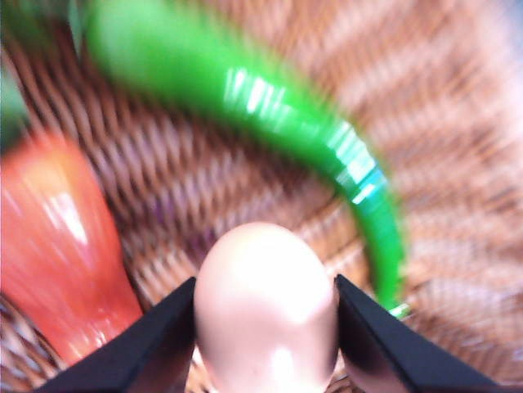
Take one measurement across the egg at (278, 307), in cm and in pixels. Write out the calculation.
Actual span ≈ 3.8 cm
Edges: (194, 307), (336, 307)
Span in the image = 336 - 194 = 142 px
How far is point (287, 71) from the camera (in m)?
0.152
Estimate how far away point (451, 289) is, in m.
0.159
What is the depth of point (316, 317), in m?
0.093
